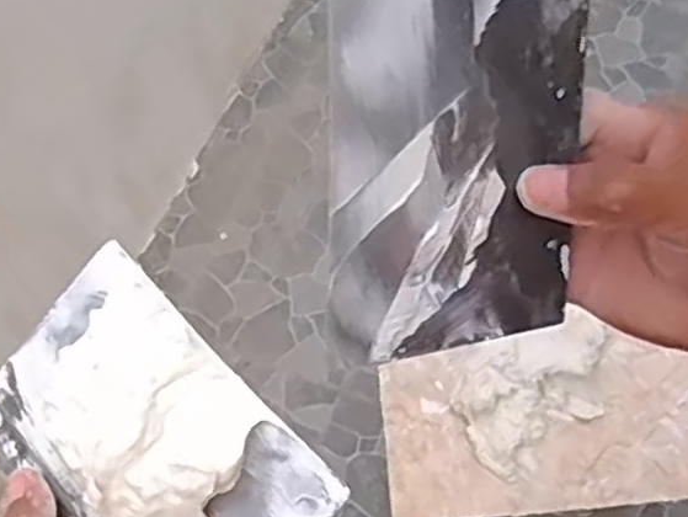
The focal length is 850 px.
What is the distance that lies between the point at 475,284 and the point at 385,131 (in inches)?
2.57

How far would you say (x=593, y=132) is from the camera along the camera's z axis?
30.7 centimetres

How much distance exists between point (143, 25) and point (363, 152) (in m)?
1.57

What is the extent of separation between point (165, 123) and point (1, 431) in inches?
59.19

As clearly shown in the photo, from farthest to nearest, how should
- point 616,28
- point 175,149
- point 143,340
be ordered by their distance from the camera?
point 616,28, point 175,149, point 143,340

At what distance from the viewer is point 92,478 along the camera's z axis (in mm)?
273

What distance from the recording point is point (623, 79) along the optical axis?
6.144 ft

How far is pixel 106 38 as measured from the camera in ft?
5.46

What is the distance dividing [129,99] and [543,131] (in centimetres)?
151.3

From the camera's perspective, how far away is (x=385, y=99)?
0.29 metres

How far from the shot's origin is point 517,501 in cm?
103.7

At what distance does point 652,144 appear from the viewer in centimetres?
30.0

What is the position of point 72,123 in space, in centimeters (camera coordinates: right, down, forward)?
(-50.3, -24.7, 158.7)

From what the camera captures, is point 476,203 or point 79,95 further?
point 79,95

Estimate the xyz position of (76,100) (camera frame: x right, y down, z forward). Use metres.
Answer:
(-0.499, -0.293, 1.608)

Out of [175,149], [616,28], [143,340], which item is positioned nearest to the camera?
[143,340]

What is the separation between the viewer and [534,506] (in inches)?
40.76

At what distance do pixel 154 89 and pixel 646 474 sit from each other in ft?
3.98

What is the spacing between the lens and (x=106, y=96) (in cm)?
166.8

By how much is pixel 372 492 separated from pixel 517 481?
430 millimetres

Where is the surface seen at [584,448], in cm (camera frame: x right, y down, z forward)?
(30.4, 24.1, 105.9)

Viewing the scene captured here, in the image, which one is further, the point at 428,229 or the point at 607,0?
the point at 607,0

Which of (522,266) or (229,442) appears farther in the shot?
(522,266)
